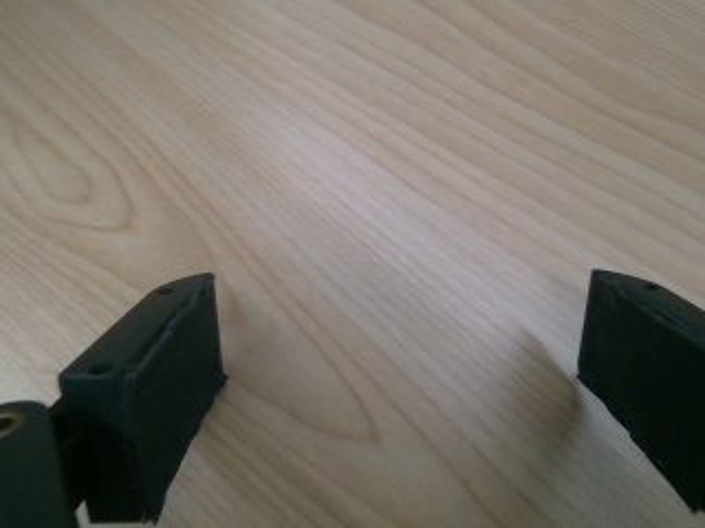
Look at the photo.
please estimate depth for the point at (x=265, y=342)
Report lengths in cm. Answer: 10.6 centimetres
Estimate depth: the point at (x=404, y=71). Report lengths in cm. Answer: 14.3 centimetres
Could you figure out which of the point at (x=137, y=320) and the point at (x=529, y=467) is farther away? Answer: the point at (x=529, y=467)
